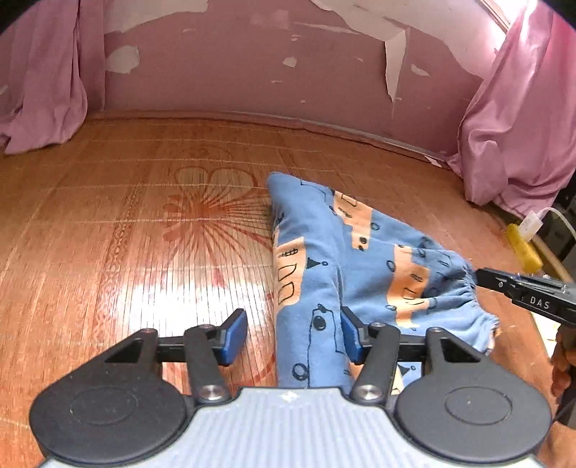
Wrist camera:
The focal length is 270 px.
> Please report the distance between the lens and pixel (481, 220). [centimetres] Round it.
48cm.
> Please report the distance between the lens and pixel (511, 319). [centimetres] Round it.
26cm.
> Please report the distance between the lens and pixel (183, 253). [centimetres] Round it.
21cm.
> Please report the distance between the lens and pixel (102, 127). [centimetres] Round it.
33cm.
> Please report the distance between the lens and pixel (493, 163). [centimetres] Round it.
49cm.
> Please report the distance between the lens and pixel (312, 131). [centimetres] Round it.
50cm.
